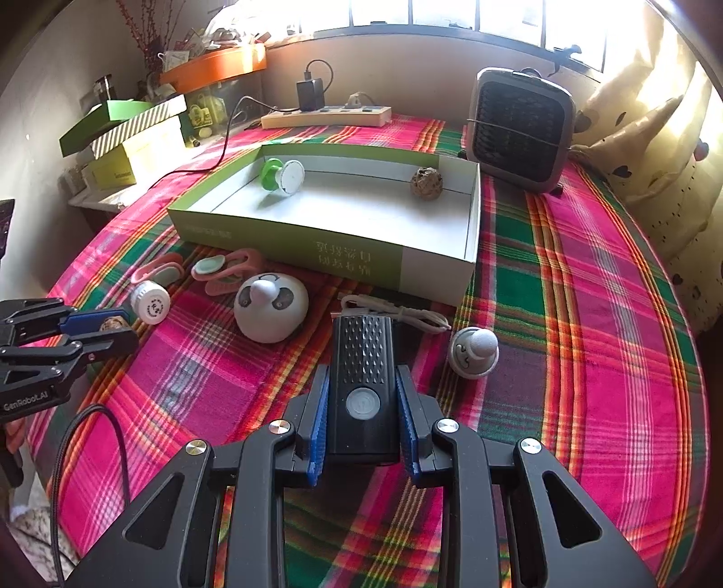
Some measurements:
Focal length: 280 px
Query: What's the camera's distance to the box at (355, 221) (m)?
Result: about 0.215 m
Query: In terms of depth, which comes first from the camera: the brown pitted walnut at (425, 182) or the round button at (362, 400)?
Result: the round button
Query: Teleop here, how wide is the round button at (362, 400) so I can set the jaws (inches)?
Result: about 0.5 in
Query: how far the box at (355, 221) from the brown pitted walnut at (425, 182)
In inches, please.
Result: about 2.7 in
